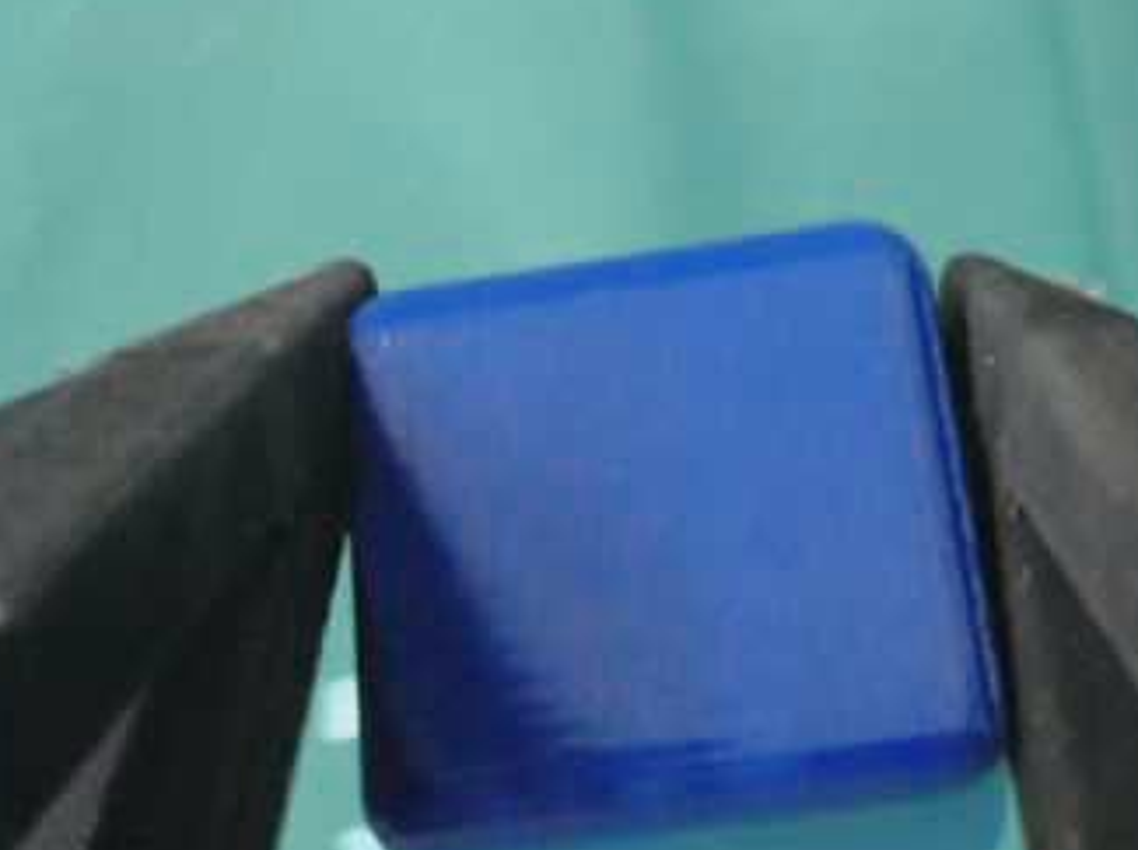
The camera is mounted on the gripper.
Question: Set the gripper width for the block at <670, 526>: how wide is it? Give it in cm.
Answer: 3.8

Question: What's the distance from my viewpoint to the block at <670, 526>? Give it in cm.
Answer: 14.1

